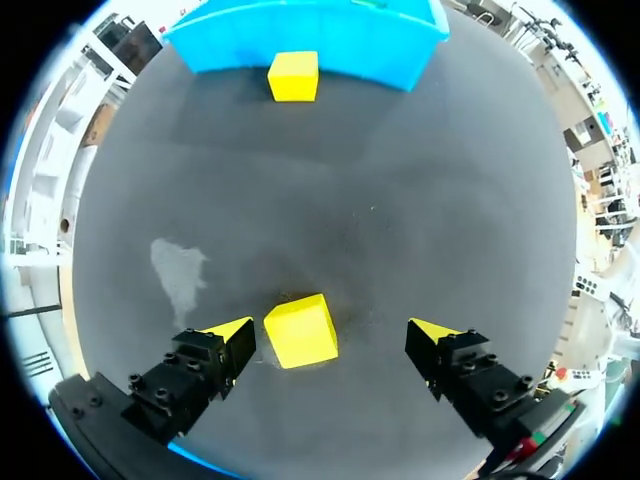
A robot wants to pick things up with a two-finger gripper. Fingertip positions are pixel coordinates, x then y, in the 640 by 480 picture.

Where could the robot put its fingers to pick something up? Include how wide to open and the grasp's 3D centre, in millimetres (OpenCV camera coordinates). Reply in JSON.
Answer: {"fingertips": [[264, 333], [348, 311]], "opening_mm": 53, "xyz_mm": [-15, 47, 117]}

